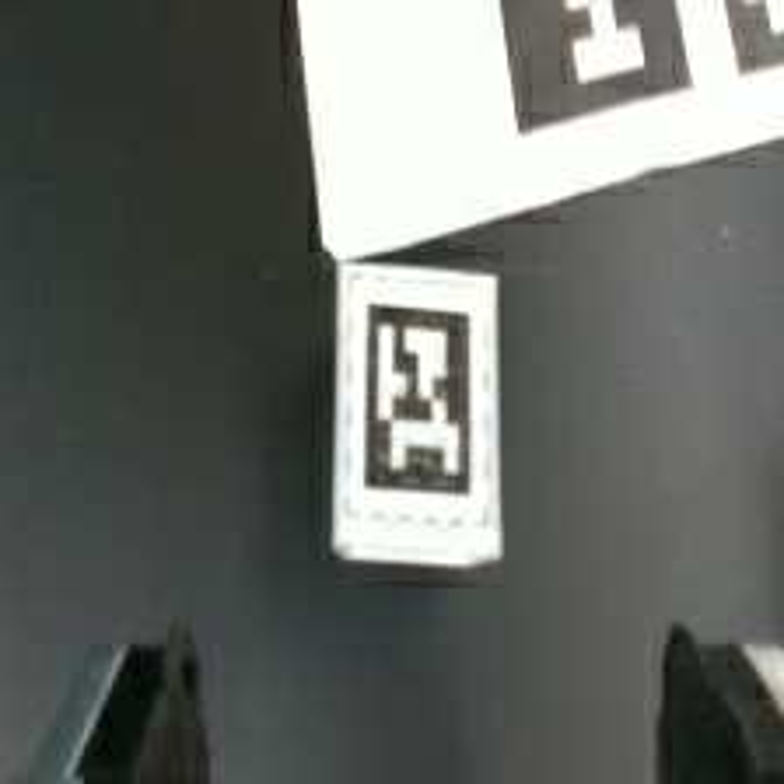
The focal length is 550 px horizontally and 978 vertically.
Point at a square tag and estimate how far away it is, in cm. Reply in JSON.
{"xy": [418, 470], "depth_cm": 10.2}
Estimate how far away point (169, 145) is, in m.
0.137
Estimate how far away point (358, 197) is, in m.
0.138
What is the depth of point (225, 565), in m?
0.126
